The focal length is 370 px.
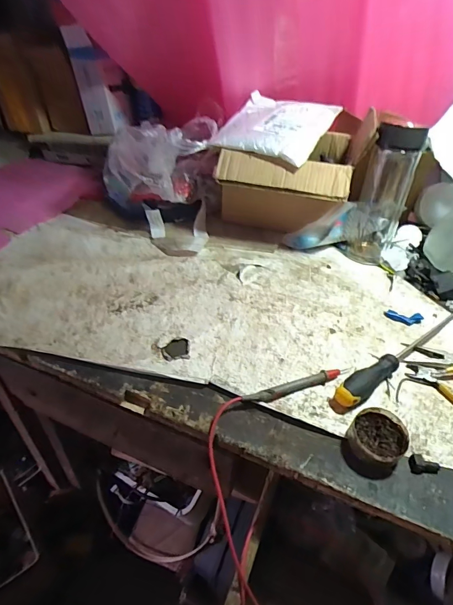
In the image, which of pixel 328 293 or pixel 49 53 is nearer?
pixel 328 293

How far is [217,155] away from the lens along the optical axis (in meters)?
0.631

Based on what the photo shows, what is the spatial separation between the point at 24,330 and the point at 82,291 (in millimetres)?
94

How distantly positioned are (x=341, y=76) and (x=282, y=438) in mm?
672

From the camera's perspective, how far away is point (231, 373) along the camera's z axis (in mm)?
449

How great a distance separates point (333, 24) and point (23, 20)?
705 millimetres

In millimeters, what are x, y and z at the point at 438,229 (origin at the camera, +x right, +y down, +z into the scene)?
(347, -120, 611)

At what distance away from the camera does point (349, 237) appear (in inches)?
25.34

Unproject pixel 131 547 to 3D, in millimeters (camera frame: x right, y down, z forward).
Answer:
(-209, 539, 821)

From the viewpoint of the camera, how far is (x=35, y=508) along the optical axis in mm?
1025

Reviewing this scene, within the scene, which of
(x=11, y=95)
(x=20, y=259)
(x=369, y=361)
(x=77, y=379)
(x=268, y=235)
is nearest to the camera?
(x=77, y=379)

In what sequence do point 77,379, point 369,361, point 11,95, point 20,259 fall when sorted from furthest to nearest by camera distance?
1. point 11,95
2. point 20,259
3. point 369,361
4. point 77,379

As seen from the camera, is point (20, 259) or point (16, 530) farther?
point (16, 530)

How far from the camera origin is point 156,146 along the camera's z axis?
59.0 centimetres

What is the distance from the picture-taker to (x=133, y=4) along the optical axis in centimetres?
62.2

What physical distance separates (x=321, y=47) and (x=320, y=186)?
293mm

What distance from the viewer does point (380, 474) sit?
0.366 meters

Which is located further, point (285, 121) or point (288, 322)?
point (285, 121)

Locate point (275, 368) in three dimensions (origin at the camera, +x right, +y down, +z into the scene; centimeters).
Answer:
(6.0, 8.0, 45.6)

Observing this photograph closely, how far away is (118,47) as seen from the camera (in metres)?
0.699

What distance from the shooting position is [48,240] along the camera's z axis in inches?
25.12

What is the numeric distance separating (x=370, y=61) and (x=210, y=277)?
1.631 ft

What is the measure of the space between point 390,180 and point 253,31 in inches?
13.19
